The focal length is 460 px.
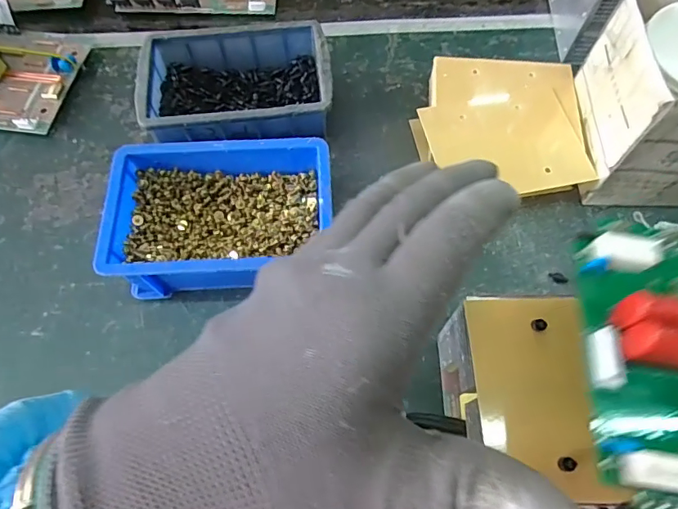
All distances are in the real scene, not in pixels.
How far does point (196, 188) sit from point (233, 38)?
13.7cm

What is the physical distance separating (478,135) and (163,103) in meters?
0.25

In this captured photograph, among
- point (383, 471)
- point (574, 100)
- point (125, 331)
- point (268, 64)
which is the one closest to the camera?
point (383, 471)

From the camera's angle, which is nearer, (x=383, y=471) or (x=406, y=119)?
(x=383, y=471)

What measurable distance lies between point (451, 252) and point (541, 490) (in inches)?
2.85

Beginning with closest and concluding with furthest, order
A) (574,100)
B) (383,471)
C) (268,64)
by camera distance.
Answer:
1. (383,471)
2. (574,100)
3. (268,64)

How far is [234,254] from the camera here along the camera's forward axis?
0.30 m

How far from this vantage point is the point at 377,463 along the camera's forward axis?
130mm

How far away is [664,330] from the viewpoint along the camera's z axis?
0.511 feet

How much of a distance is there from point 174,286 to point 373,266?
21.1cm

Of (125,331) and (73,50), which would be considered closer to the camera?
(125,331)

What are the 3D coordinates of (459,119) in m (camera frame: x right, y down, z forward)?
(0.093, -0.104, 0.356)

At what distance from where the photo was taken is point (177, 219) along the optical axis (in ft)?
1.06

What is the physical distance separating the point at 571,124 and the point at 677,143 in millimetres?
77

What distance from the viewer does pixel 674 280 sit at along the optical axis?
0.18 meters

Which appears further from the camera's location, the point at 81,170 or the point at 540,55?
the point at 540,55

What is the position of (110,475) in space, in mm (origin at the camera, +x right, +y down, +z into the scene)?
(-65, 63, 130)

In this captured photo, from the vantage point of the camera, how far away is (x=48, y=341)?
31.7 centimetres

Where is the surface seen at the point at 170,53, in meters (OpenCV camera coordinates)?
(-0.140, -0.167, 0.380)

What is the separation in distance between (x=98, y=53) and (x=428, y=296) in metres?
0.43

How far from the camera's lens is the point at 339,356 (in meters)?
0.13

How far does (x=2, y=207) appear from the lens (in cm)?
36.4

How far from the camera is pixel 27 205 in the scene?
14.34 inches
